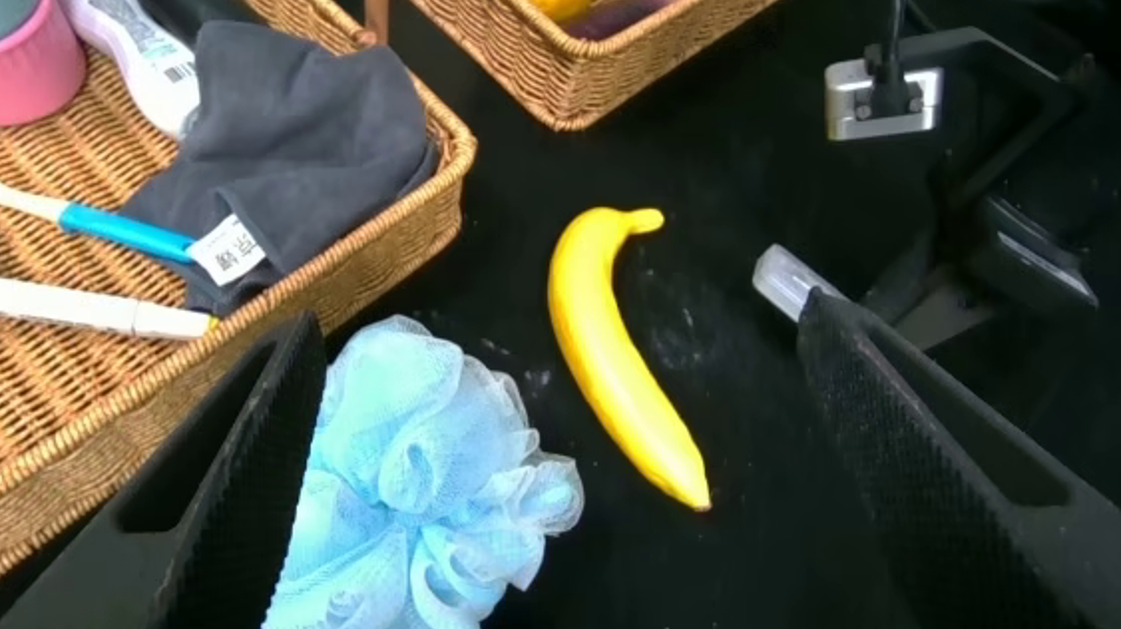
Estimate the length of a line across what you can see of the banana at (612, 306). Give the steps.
Real size ≈ 15.4 cm
Edge pixels: (596, 210), (641, 473)
Size in the image = √((641 − 596)² + (473 − 210)²) = 267 px
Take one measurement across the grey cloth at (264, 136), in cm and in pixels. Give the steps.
Real size ≈ 16.0 cm
Edge pixels: (145, 219), (391, 50)
Size in the image = √((391 − 145)² + (219 − 50)²) = 298 px
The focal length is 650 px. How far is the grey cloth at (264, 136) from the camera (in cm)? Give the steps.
Depth = focal length × real size / size in the image = 650 × 16.0 / 298 = 34.9 cm
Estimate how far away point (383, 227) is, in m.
0.309
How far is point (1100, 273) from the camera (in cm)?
46.4
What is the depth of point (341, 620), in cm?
21.3
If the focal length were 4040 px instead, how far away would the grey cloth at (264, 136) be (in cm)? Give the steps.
Depth = focal length × real size / size in the image = 4040 × 16.0 / 298 = 216.9 cm
